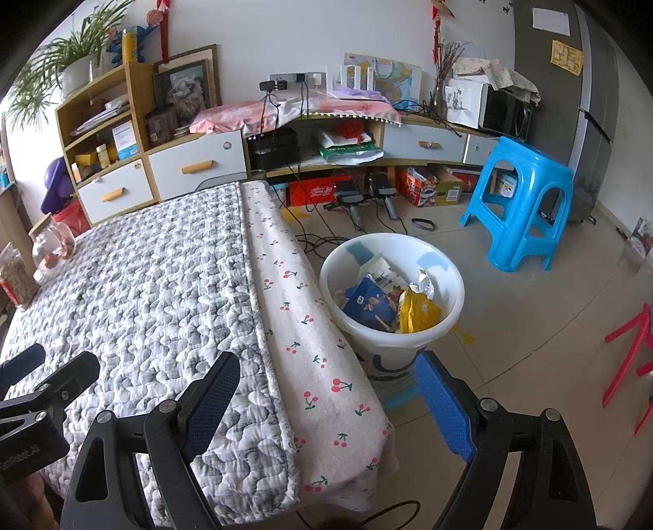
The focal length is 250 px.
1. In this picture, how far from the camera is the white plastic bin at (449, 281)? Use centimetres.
32.0 cm
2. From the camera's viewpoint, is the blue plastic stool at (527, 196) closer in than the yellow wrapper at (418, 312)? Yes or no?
no
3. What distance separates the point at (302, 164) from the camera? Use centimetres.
89.7 cm
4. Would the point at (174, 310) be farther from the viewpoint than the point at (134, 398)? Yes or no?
yes
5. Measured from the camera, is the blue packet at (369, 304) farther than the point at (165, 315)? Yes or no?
yes
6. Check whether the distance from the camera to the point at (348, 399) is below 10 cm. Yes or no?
no
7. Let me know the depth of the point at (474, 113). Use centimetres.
85.9 cm
